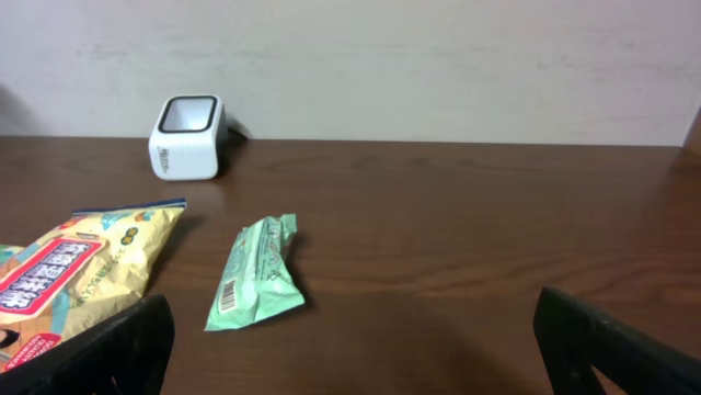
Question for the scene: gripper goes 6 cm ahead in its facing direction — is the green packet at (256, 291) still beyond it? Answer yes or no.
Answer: yes
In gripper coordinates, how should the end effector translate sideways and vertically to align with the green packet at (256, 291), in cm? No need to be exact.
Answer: 7 left; 11 down
